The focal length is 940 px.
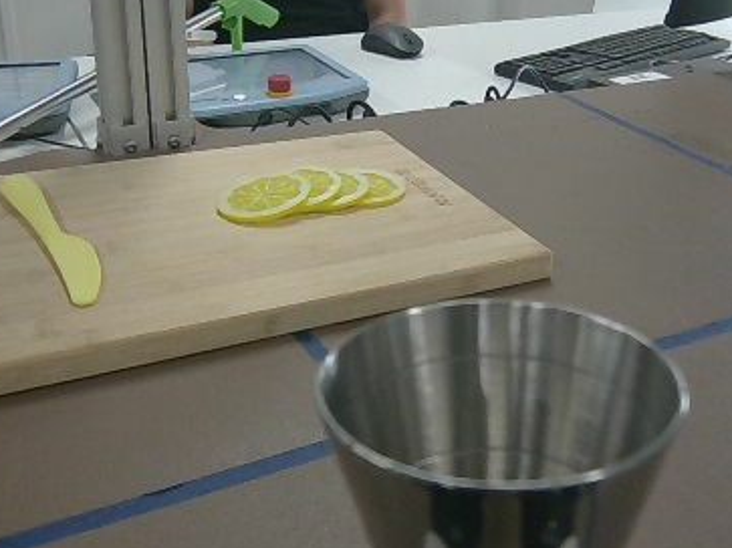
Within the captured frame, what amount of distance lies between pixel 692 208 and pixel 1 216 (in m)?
0.454

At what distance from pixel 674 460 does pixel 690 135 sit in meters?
0.463

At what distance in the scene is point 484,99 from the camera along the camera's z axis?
3.979 ft

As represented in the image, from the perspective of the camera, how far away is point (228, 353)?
0.476 m

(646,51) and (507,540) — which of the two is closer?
(507,540)

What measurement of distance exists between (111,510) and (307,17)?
1520 mm

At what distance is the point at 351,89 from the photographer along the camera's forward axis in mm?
1139

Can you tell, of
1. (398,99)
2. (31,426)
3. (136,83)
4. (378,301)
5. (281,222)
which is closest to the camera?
(31,426)

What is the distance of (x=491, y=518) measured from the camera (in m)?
0.114

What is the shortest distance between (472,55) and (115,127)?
0.843 meters

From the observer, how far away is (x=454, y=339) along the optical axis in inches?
6.10

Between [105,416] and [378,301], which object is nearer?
[105,416]

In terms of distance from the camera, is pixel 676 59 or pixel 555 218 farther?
pixel 676 59

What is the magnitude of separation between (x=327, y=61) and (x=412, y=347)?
1119mm

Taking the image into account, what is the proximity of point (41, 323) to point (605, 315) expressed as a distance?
29.3cm

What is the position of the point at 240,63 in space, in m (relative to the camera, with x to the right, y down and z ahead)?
(-0.164, -0.277, 1.229)

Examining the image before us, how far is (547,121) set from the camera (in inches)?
32.20

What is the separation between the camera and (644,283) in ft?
1.802

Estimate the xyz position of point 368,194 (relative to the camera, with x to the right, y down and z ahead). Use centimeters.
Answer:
(0.1, -5.1, 60.3)

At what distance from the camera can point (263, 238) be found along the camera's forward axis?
55.0 centimetres

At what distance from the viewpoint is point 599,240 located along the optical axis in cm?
59.9

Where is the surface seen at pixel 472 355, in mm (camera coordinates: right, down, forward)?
(18, 13, 156)

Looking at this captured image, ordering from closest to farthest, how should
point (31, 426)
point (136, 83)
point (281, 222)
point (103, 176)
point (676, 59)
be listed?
point (31, 426) < point (281, 222) < point (103, 176) < point (136, 83) < point (676, 59)
